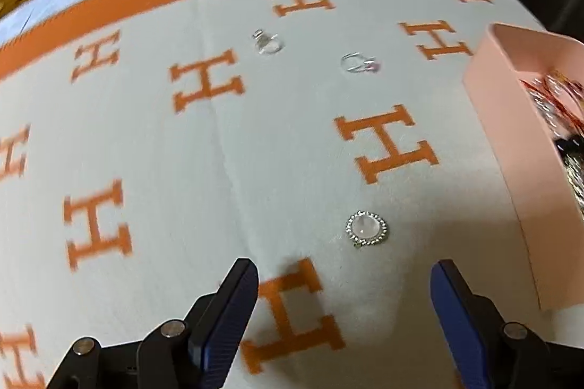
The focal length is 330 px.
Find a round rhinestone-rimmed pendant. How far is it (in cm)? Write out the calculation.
Location: (367, 228)
Edges: (345, 231), (387, 225)
Size in the image = sqrt((387 - 345)^2 + (231 - 225)^2) = 42 px
Real size ≈ 2.2 cm
Depth = focal length * real size / size in the image = 330 * 2.2 / 42 = 17.3 cm
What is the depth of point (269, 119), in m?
0.19
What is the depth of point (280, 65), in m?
0.20
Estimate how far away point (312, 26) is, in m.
0.23
